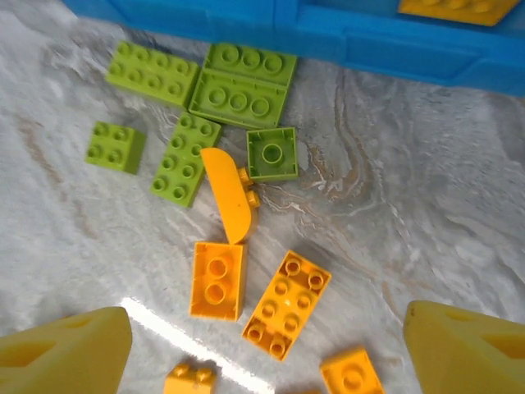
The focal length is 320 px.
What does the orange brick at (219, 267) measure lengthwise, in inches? Somewhere around 1.8 in.
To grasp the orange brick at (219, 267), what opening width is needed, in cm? About 3.3 cm, judging by the image.
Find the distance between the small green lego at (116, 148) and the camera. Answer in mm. I'd say 225 mm.
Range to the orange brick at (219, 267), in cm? Maybe 20.9 cm.
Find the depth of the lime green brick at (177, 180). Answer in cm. About 22.7 cm.
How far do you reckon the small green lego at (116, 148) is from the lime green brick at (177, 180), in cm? It's about 4.9 cm.
